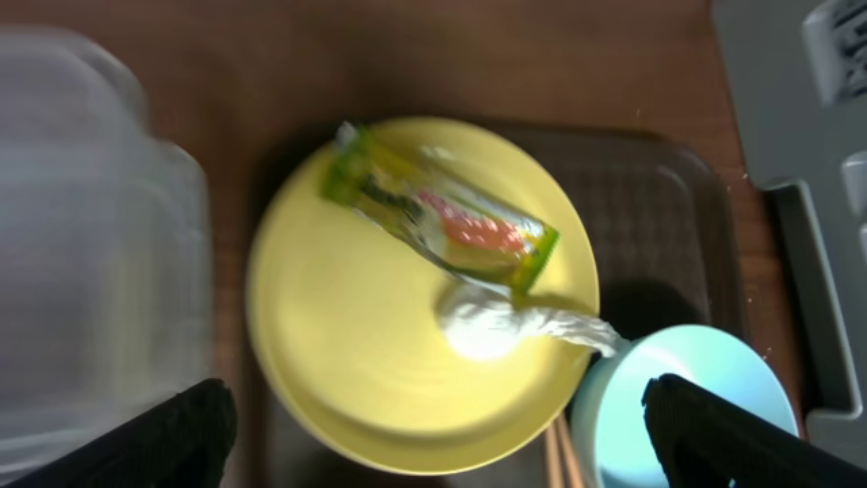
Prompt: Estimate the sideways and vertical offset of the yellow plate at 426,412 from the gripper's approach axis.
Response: 0.005 metres left; 0.115 metres down.

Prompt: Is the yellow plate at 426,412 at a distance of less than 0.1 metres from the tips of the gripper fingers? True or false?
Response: False.

